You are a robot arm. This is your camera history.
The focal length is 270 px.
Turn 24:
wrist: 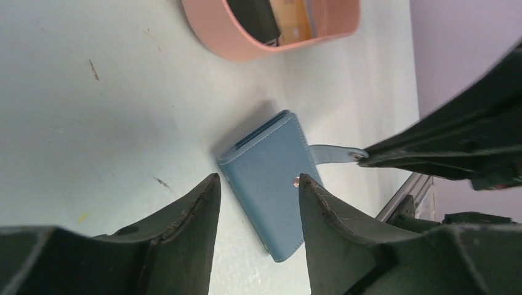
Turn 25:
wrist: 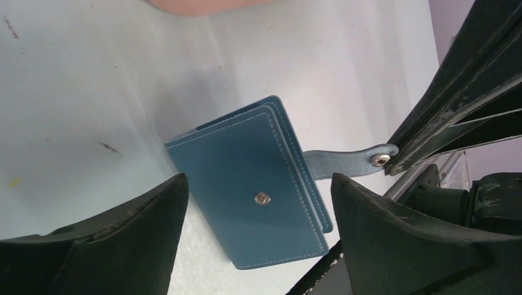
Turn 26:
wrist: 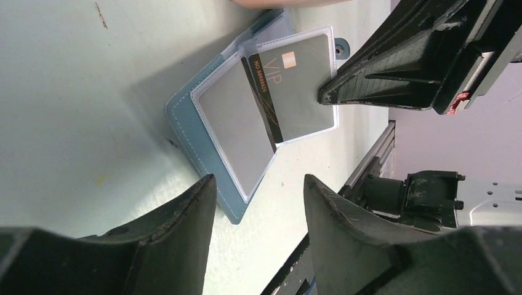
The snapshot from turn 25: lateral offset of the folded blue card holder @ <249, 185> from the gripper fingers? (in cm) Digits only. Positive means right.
-0.6
